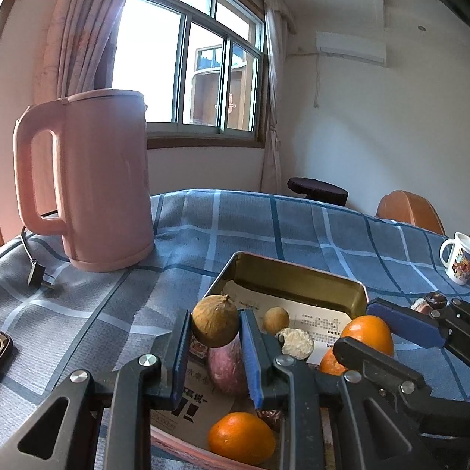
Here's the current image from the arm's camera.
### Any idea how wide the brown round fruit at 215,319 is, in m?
0.023m

